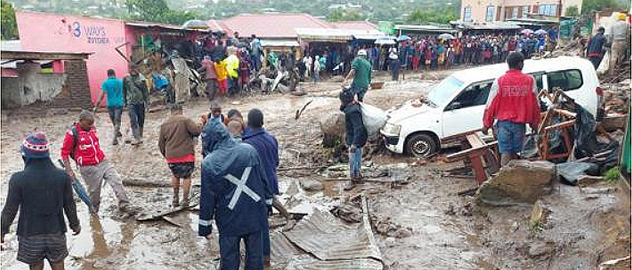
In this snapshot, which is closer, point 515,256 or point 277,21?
point 515,256

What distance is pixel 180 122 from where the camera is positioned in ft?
23.3

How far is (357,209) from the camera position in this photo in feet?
23.2

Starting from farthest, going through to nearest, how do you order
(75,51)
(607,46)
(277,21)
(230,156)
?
1. (277,21)
2. (75,51)
3. (607,46)
4. (230,156)

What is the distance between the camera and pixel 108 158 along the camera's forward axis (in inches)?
413

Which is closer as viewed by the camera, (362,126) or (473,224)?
(473,224)

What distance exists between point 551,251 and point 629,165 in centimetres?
151

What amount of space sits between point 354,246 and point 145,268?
230cm

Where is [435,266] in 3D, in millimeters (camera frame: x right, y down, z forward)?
(1225, 1338, 5332)

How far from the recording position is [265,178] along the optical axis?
16.2 feet

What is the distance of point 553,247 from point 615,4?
62369mm

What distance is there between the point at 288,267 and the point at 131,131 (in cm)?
830

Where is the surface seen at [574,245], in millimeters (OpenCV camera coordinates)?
(2526, 1084, 5113)

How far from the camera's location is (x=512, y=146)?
22.1 ft

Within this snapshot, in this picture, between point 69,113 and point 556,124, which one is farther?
point 69,113

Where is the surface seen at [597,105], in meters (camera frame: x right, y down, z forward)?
(4.54, -0.47, 8.41)

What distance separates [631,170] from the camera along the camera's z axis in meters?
5.71

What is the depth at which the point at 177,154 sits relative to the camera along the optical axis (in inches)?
279

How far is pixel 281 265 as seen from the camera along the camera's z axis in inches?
221

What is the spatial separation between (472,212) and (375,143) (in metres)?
3.75

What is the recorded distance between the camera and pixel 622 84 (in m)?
10.9

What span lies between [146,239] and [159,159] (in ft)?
13.5

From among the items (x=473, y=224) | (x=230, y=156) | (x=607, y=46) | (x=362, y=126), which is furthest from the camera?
(x=607, y=46)
